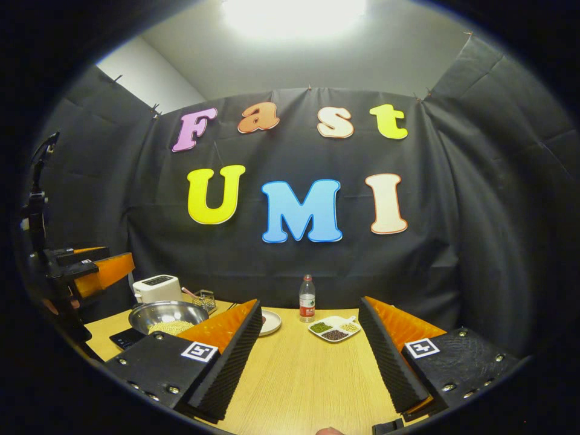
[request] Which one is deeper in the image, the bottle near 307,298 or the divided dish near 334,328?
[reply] the bottle
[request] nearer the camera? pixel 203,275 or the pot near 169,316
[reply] the pot near 169,316
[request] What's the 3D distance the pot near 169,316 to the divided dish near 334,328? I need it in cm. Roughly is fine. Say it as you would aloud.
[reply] fifty-nine centimetres
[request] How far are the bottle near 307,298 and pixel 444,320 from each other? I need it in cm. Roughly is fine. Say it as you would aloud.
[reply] sixty-seven centimetres
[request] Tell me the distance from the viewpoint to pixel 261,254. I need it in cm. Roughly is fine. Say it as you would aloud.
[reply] eighty-four centimetres
